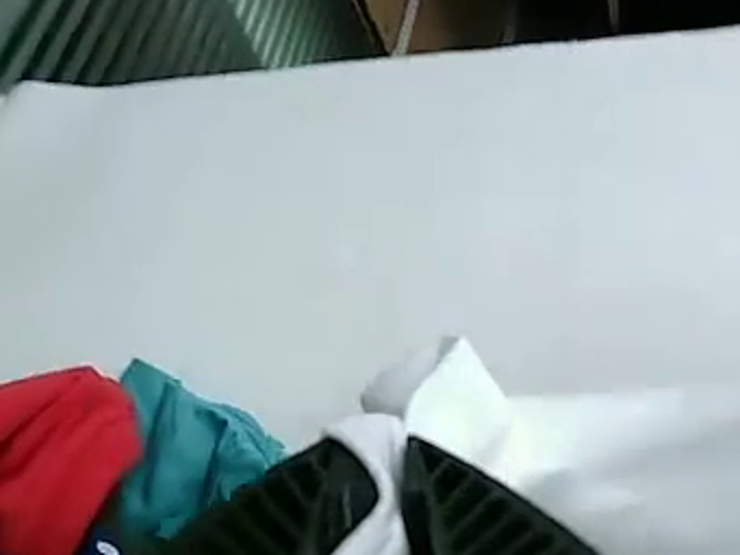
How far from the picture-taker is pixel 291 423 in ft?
1.468

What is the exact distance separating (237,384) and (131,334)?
7.0cm

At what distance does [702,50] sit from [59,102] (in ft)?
1.252

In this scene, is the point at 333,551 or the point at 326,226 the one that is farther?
the point at 326,226

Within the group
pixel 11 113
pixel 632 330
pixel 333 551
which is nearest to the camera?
pixel 333 551

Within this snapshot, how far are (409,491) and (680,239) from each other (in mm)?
362

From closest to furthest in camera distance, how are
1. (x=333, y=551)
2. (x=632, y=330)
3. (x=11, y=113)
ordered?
(x=333, y=551) < (x=632, y=330) < (x=11, y=113)

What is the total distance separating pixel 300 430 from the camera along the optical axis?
44.5 centimetres

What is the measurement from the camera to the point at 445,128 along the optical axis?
53.0cm

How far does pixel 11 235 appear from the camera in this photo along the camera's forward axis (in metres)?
0.564

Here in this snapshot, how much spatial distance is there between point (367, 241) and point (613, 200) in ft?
0.403

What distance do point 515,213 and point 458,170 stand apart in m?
0.043

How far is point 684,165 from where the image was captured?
47.5cm

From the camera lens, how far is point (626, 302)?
1.454ft

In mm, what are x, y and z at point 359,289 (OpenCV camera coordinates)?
(-5, 6, 483)

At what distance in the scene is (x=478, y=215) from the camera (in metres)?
0.491

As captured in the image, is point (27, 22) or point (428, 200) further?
point (27, 22)

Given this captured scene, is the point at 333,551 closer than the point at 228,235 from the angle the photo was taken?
Yes

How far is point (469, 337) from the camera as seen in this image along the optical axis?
452mm

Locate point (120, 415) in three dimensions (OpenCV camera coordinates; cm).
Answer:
(-10.4, 5.7, 41.5)

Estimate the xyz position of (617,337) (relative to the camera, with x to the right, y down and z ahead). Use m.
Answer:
(0.110, 0.027, 0.435)

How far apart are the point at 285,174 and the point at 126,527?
212 millimetres

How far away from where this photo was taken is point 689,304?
434 millimetres
